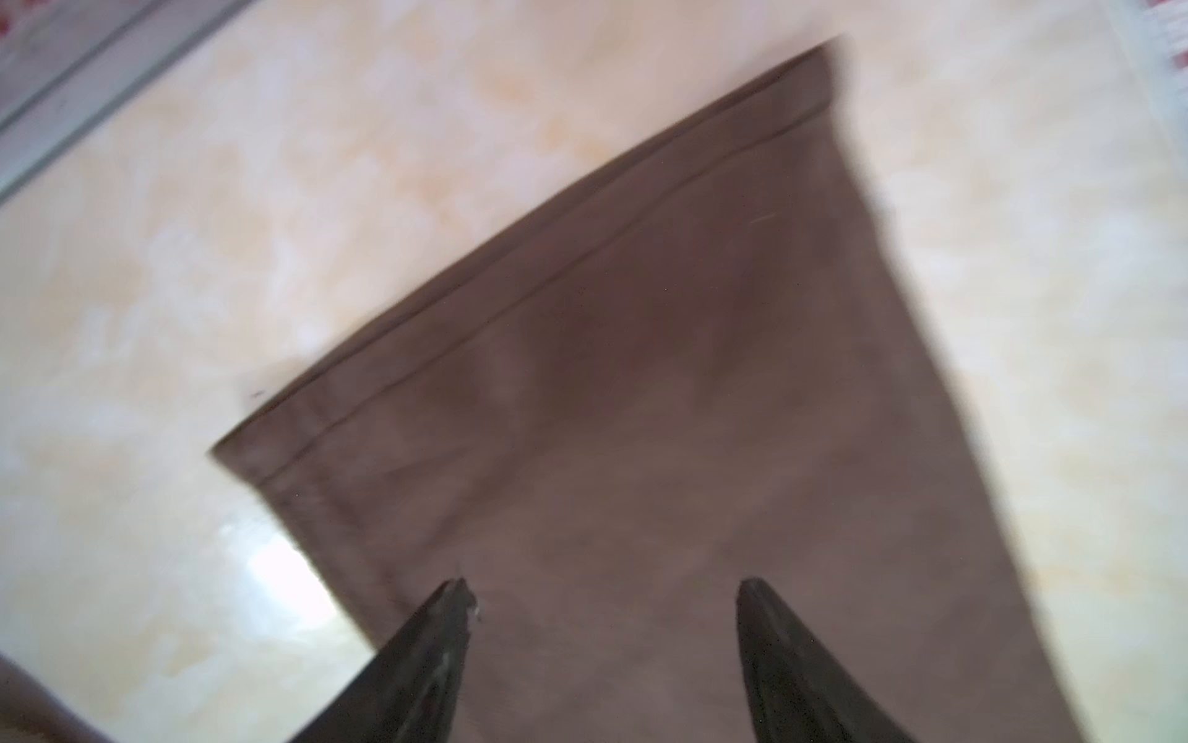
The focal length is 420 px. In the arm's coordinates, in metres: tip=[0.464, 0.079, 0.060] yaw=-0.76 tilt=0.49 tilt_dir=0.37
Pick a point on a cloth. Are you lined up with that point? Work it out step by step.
Cloth: pixel (645, 411)
Spot straight below the gripper: (570, 526)
Error right in the picture: about 0.024 m
Error up in the picture: about 0.035 m
Picture right, in the arm's axes = (cos(yaw), sin(yaw)) = (cos(-0.76), sin(-0.76)) = (0.725, -0.689)
Picture up, in the arm's axes = (-sin(yaw), cos(yaw)) = (0.689, 0.725)
Move = error right * picture right + error up * picture up = 0.024 * (0.725, -0.689) + 0.035 * (0.689, 0.725) = (0.042, 0.009) m
New position = tip + move = (0.464, 0.079) + (0.042, 0.009) = (0.506, 0.088) m
Distance to move = sqrt(0.042^2 + 0.009^2) = 0.043 m
Lined up (within 0.02 m)? 0.043 >= 0.02, so no
